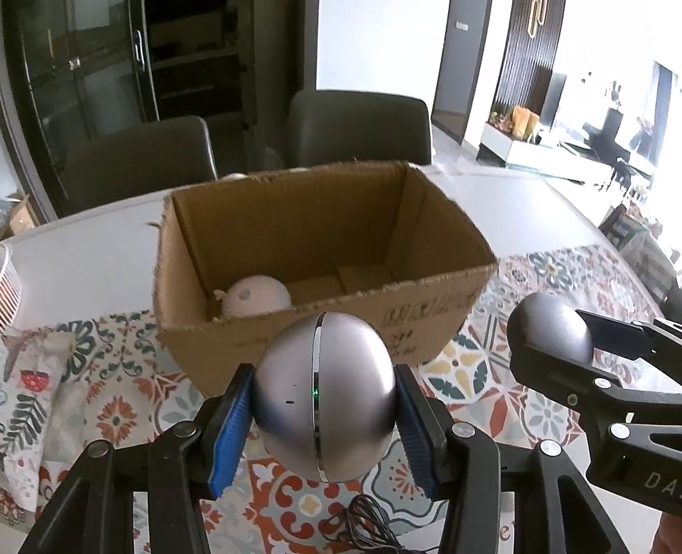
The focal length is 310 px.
- the open cardboard box located at [327, 263] depth (from camera): 0.361 metres
- depth at the point at [368, 71]: 1.169 metres
- the point at [101, 310] vs the point at [92, 360] nearer camera: the point at [92, 360]
- direct distance the open cardboard box located at [327, 263]–the point at [189, 177]: 0.387 metres
- distance from the point at [101, 310] to the point at [493, 474]: 0.437 metres
- sensor-to-point at [189, 177] distance: 0.546 metres
- depth excess of the point at [487, 175] over the point at [493, 474]: 0.596 metres
